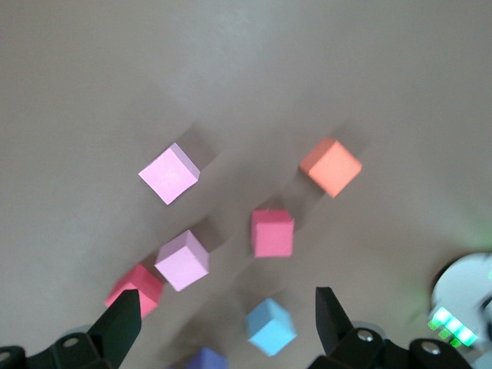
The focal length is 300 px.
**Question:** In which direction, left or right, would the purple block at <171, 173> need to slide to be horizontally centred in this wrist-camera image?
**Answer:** right

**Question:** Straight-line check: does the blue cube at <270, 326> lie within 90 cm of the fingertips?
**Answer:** Yes

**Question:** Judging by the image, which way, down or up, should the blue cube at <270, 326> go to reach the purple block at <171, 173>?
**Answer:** up

